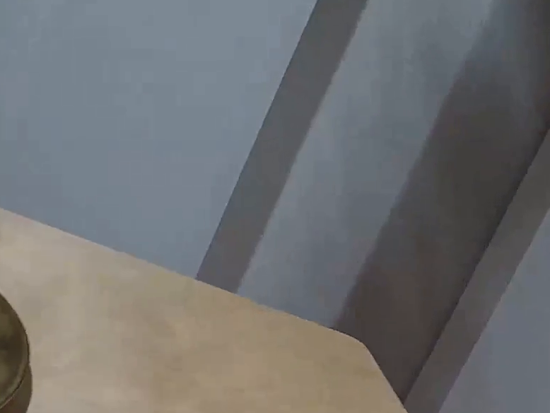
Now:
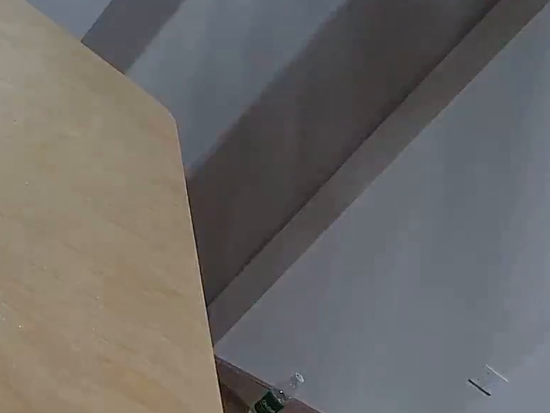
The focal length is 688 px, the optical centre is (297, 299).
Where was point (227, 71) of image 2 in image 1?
[337, 234]
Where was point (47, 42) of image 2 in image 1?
[254, 325]
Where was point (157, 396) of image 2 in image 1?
out of view
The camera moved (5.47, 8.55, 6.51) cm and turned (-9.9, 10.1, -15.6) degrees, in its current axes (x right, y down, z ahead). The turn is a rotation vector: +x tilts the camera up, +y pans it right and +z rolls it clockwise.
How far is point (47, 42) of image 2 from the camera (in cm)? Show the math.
Same point in image 1: (254, 325)
Lens distortion: too large to triangulate
Estimated depth ≈ 47.0 cm
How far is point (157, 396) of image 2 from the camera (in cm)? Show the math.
Same point in image 1: out of view, so can't triangulate
Estimated depth ≈ 26.9 cm
